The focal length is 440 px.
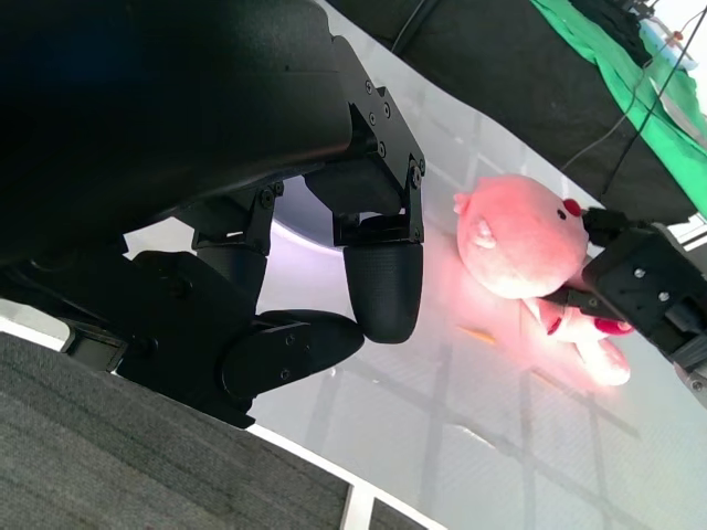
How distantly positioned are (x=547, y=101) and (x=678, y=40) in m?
0.820

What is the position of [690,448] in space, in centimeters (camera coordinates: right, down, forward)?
(38.1, 21.2, 49.9)

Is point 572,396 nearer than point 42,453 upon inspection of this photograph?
Yes

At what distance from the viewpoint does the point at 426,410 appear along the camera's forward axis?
0.319m

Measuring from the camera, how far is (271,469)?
3.035 ft

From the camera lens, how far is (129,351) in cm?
7.5

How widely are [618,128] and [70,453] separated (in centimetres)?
121.7

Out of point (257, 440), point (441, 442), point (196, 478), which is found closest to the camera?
point (441, 442)

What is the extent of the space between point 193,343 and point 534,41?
1.002 metres

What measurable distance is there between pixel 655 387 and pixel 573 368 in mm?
161

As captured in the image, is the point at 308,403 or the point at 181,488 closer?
the point at 308,403

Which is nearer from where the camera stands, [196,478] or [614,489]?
[614,489]

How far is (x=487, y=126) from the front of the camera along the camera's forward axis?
0.655m

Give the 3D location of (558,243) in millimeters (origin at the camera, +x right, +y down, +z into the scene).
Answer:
(155, -17, 340)

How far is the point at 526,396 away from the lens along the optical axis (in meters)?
0.386

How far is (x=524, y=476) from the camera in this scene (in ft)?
1.108

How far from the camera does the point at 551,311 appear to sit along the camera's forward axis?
1.303 feet

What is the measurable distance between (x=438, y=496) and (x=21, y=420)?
0.790m

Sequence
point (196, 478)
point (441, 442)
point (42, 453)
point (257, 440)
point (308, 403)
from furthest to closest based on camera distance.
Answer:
1. point (257, 440)
2. point (196, 478)
3. point (42, 453)
4. point (441, 442)
5. point (308, 403)

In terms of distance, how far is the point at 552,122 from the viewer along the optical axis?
951mm

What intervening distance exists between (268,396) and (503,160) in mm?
502

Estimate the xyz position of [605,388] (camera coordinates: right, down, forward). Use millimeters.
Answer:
(262, 131, 463)

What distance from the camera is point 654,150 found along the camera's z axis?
0.897 m
